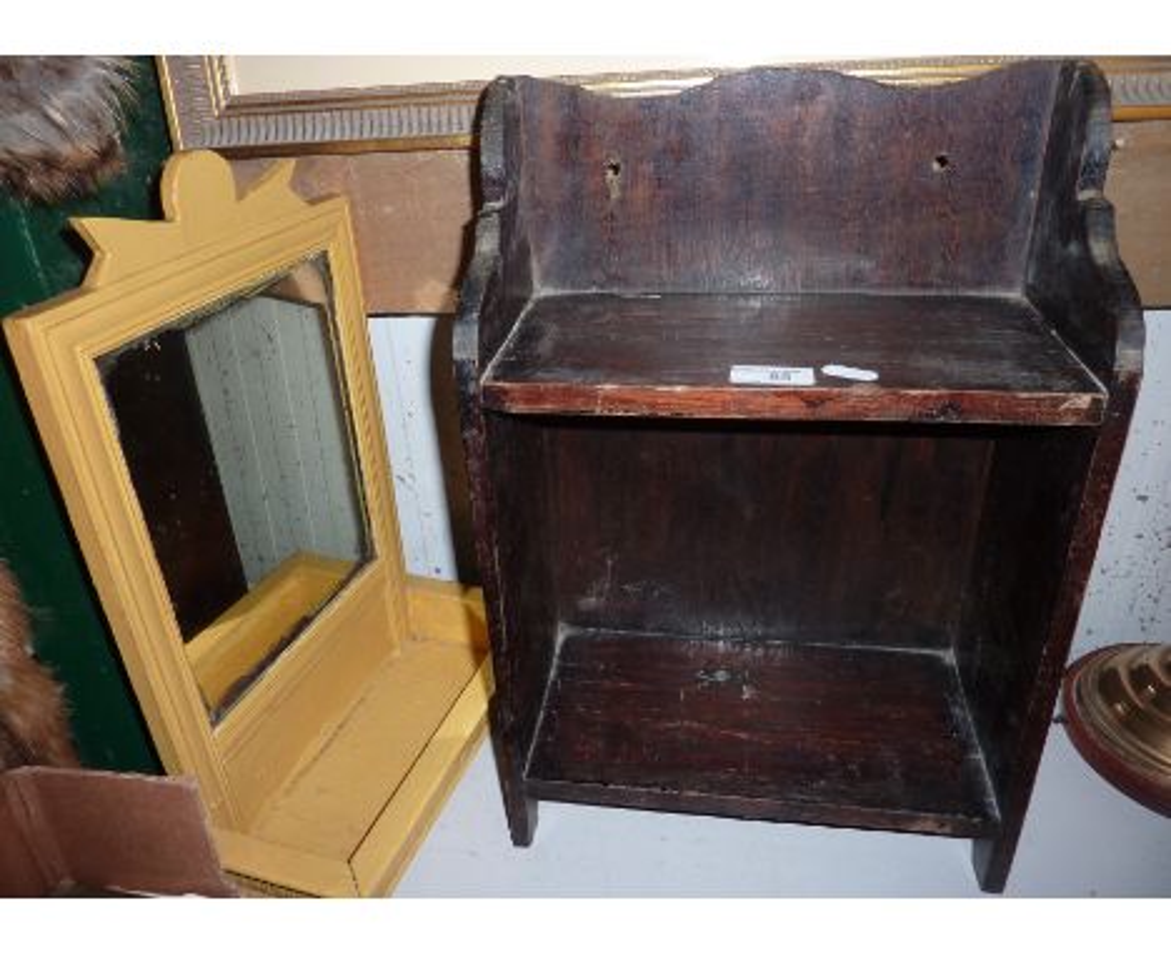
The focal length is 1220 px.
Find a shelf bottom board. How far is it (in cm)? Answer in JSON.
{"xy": [761, 732], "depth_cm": 80.2}
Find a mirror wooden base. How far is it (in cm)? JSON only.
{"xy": [376, 764], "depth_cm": 83.6}
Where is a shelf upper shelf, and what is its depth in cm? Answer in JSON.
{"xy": [804, 339], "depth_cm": 68.6}
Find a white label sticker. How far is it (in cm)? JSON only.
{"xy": [771, 376], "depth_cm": 62.6}
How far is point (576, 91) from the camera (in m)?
0.741
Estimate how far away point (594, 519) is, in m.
0.876
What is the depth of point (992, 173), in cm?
72.7
